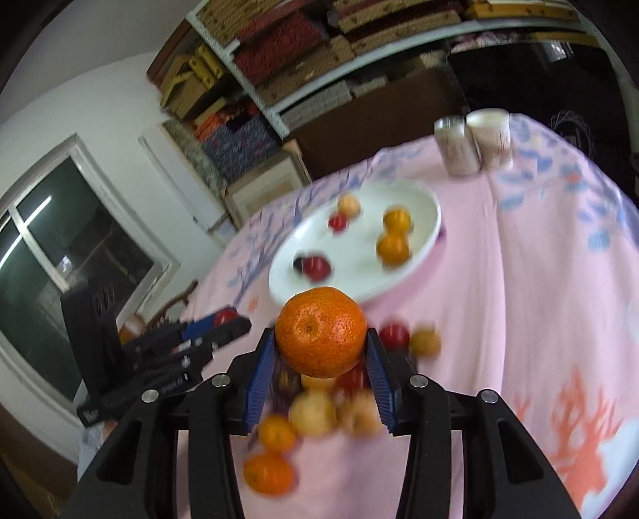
Measured side to side, is the round pebbled orange mandarin at (320, 331) larger than 2 cm? Answer yes or no.
=> yes
Tell me the distance from the viewpoint to the round pebbled orange mandarin at (320, 331). In cm, please.
=> 10.3 cm
